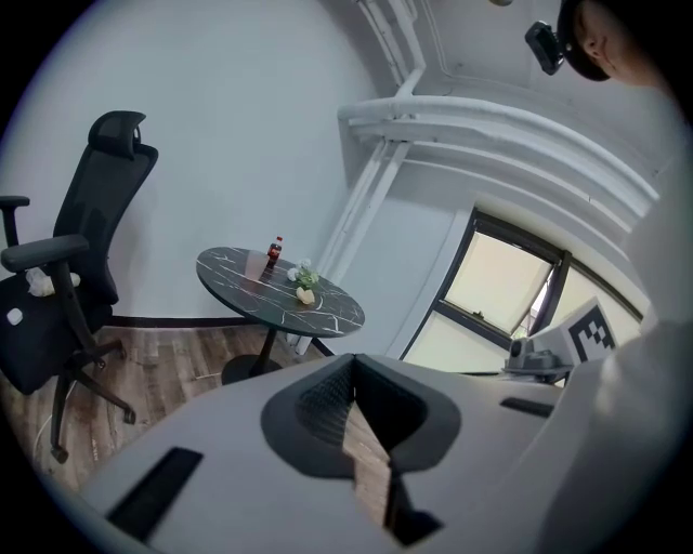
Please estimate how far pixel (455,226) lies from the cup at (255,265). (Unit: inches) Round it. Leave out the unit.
48
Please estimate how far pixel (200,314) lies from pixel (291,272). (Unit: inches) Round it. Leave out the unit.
34
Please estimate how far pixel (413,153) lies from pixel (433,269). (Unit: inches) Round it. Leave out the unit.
41
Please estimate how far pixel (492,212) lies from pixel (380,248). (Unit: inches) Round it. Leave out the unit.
39
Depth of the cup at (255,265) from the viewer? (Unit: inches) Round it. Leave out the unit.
21
